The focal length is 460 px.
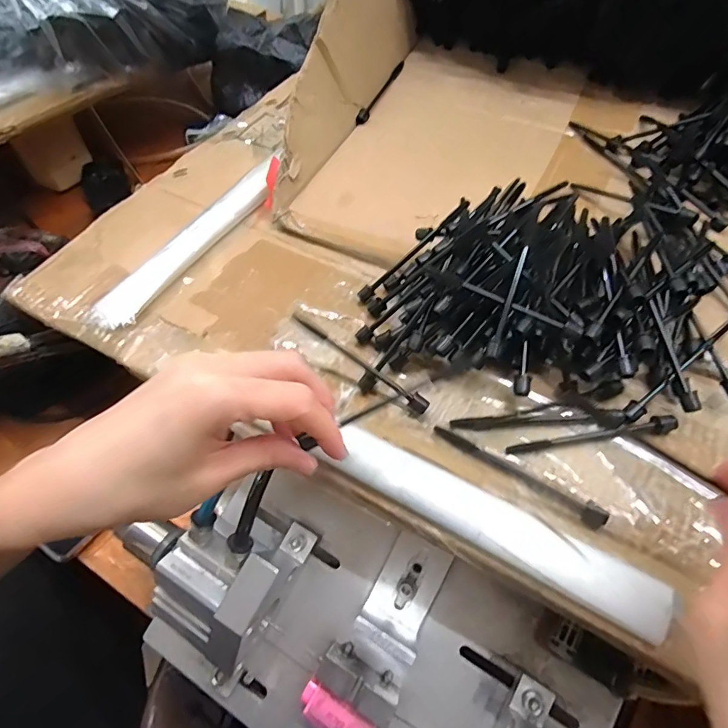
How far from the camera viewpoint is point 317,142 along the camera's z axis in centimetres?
42.1

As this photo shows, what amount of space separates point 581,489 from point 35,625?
0.484 meters

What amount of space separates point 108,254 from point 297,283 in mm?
160

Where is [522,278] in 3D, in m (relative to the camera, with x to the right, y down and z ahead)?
(0.095, -0.051, 0.276)

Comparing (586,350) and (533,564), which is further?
(586,350)

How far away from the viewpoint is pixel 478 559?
239 mm

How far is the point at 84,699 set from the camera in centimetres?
42.8

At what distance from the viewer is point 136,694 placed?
0.442m

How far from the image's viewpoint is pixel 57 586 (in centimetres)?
43.4

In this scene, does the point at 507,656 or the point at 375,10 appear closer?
the point at 507,656

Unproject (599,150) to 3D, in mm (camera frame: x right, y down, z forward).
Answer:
(209, -190, 411)

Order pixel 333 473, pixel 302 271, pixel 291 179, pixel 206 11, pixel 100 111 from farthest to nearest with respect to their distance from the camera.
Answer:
pixel 100 111 > pixel 206 11 > pixel 291 179 > pixel 302 271 > pixel 333 473

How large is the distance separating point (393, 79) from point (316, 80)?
0.340 feet

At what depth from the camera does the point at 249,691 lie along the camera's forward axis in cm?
29.8

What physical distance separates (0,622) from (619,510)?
1.678ft

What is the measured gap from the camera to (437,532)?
0.244 m

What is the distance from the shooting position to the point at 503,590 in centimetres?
30.0

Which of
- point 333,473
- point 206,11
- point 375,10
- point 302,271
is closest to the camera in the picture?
point 333,473

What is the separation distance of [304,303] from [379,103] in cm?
25.8

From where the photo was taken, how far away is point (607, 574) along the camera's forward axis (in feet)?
0.705

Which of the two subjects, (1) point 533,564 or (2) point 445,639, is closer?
(1) point 533,564

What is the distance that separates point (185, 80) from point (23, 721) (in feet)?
2.948

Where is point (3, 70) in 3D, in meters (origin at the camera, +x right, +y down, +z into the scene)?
(-0.368, -0.300, 0.473)
